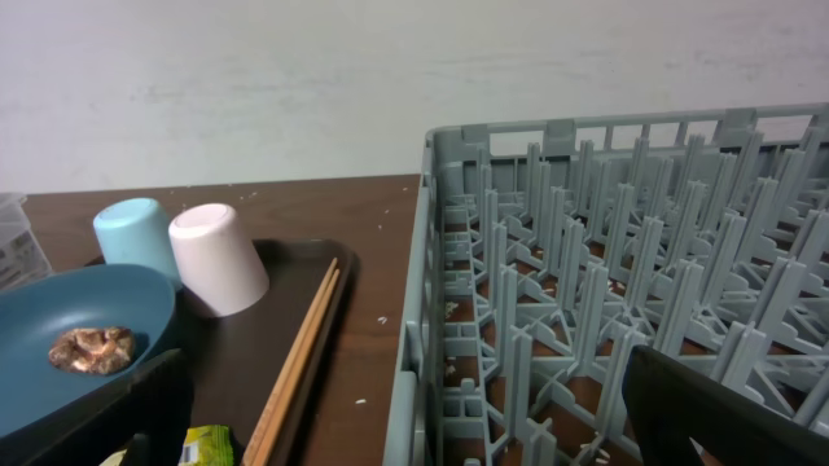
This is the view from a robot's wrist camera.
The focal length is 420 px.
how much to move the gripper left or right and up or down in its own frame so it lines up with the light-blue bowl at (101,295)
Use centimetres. 27.6cm to the left / 13.4cm down
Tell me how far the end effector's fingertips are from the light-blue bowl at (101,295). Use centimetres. Around 38.8cm
